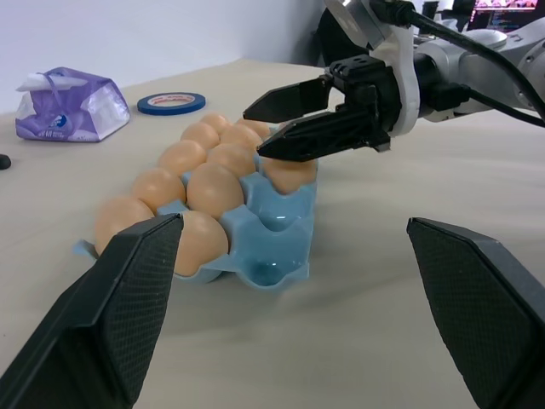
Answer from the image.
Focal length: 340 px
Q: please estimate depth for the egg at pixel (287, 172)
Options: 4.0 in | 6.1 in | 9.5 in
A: 9.5 in
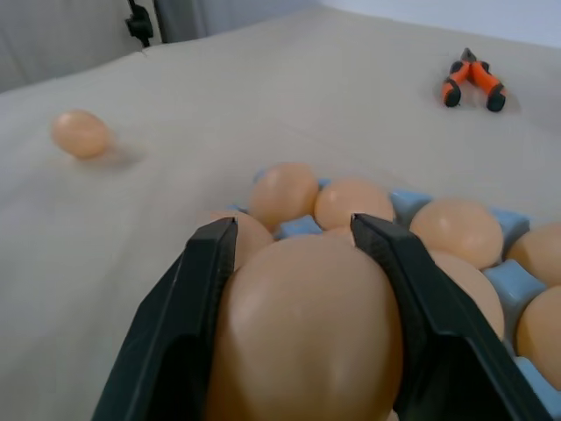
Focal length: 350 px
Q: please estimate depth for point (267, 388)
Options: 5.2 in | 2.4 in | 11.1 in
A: 2.4 in
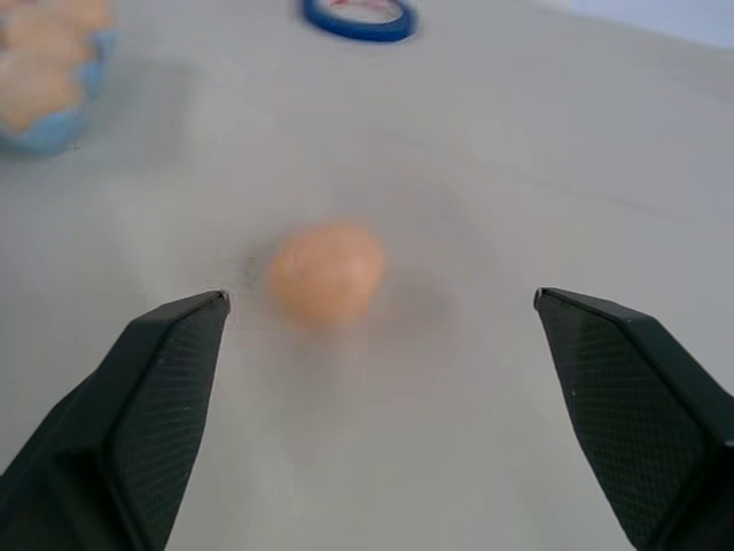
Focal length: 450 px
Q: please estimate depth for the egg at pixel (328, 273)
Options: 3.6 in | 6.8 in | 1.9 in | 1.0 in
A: 6.8 in
